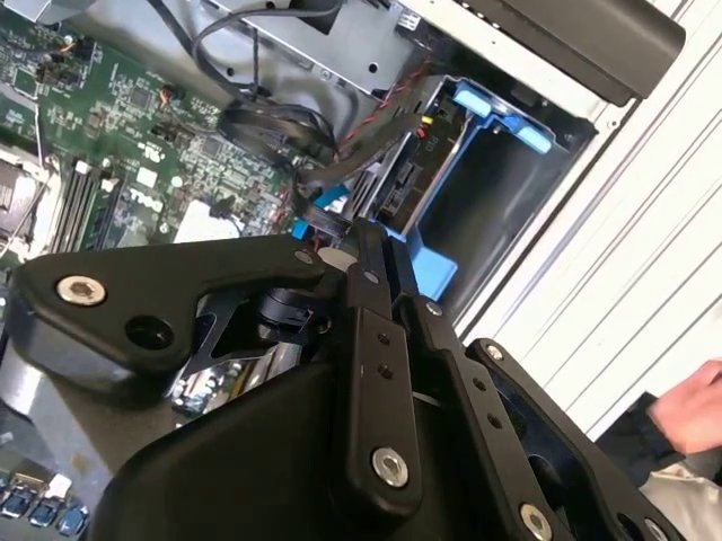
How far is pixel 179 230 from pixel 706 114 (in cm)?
41.3

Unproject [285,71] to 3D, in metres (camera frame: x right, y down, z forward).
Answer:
(-0.054, -0.145, 0.327)

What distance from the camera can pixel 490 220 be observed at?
0.834 feet

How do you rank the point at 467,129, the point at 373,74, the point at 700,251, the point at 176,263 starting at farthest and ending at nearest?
the point at 700,251 → the point at 373,74 → the point at 467,129 → the point at 176,263

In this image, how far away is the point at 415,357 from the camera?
0.371 feet

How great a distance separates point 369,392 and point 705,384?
632 mm

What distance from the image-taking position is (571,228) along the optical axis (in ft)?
1.214

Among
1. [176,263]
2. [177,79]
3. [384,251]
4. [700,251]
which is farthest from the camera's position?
[700,251]

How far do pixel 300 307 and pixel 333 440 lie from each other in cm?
4.4

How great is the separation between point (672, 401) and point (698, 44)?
0.434 m

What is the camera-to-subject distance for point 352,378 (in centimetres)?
8.1

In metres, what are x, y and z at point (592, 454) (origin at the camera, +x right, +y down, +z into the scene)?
(0.050, 0.040, 0.094)

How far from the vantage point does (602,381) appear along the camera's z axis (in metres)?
0.435

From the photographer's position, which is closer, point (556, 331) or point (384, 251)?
point (384, 251)

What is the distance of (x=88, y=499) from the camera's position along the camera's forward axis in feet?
0.208

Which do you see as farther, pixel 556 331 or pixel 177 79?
pixel 556 331

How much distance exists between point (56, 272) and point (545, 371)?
43.4 centimetres

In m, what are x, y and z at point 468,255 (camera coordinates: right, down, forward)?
(0.063, -0.008, 0.259)

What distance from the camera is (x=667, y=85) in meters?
0.322

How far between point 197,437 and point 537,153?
228 millimetres

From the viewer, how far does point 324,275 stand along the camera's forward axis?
12.1 centimetres

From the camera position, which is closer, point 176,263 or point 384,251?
point 176,263

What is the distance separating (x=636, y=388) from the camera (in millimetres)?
441
